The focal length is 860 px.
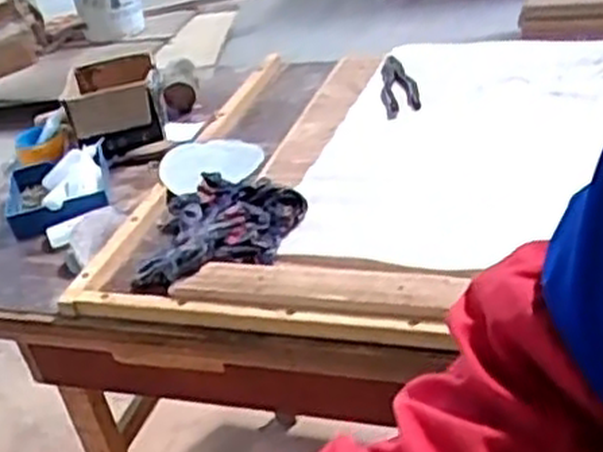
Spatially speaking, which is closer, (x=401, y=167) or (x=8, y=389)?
(x=401, y=167)

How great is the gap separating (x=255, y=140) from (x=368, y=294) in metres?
0.465

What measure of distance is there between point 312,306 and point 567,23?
1.648 m

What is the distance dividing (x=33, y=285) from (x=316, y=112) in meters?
0.473

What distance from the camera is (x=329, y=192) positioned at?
107.4cm

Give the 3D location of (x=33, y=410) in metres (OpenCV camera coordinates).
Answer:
(-0.614, 0.422, 1.970)

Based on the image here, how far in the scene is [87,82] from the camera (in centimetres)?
136.4

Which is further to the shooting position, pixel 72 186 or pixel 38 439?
pixel 38 439

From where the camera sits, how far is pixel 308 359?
910 mm

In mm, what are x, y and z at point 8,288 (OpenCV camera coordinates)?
(-379, 80, 1110)

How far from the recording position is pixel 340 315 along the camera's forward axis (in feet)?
2.887

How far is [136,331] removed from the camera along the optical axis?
966mm

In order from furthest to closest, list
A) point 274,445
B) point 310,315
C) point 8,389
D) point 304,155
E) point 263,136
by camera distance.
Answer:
point 8,389 → point 274,445 → point 263,136 → point 304,155 → point 310,315

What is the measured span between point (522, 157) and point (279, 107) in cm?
41.2

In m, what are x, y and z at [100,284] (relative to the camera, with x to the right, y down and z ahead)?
(-0.241, 0.069, 1.029)

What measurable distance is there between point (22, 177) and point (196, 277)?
440 mm

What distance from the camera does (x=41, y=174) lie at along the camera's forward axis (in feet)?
4.177

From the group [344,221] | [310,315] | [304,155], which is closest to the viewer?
[310,315]

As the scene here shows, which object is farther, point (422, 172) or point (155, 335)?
point (422, 172)

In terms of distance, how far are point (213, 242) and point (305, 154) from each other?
0.788 feet

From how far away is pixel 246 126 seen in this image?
4.299 ft

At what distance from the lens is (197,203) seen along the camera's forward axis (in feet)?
3.609

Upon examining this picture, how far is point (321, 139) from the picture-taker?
1196 millimetres
